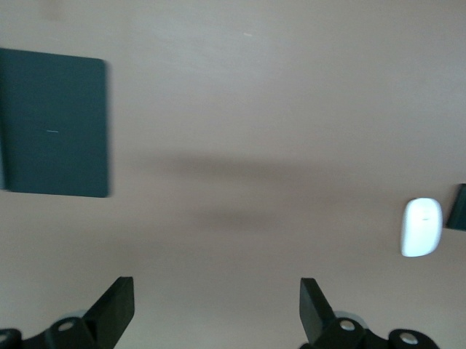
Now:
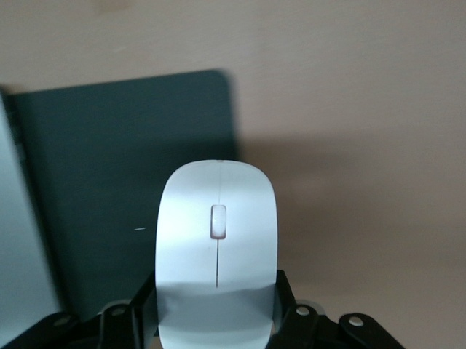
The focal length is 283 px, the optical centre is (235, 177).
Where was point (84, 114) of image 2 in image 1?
[31, 67]
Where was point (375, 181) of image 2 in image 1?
[169, 126]
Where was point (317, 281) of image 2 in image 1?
[140, 173]
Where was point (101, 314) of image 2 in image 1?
on the gripper
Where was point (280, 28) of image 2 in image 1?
[130, 49]
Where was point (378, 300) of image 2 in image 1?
[170, 188]
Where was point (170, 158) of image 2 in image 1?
[72, 97]
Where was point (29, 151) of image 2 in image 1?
out of view
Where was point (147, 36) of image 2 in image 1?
[68, 38]
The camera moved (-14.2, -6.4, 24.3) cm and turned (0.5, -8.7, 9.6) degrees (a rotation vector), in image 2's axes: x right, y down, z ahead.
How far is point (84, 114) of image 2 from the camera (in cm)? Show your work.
In image 1: (31, 67)
Lens distortion: small
With the camera's turn undone = (31, 67) rotated by (-0.5, 8.7, -9.6) degrees = (77, 109)
Shift in x = 77 - 84 = -7 px, too small to triangulate
Depth ≈ 18.7 cm
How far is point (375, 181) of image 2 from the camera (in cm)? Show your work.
In image 1: (169, 126)
Lens distortion: small
With the camera's turn undone = (169, 126) rotated by (-0.5, 8.7, -9.6) degrees = (206, 138)
Shift in x = 206 - 375 = -169 px
Pixels from centre = 206 - 235 = -29 px
Depth = (focal length × move right - pixels from centre × move ahead) / shift = (283 × (-14.2) - (-29) × 24.3) / (-169) = (-4018.6 - (-704.7)) / (-169) = -3313.9 / (-169) = 19.6 cm
